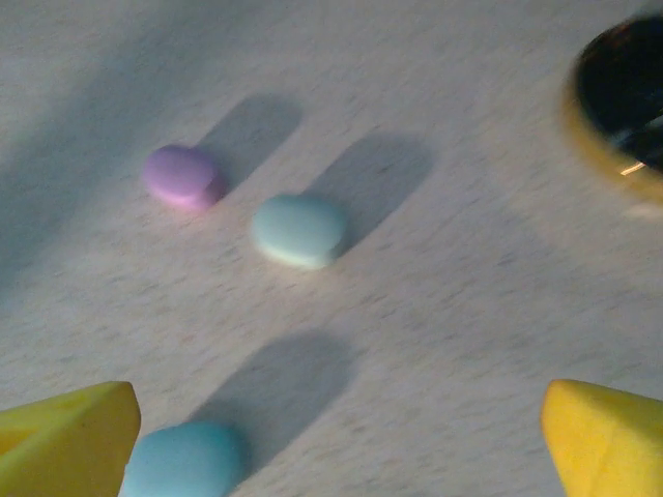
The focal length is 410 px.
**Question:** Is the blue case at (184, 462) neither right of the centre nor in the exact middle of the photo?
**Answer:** yes

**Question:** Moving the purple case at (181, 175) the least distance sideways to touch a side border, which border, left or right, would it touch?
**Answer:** left

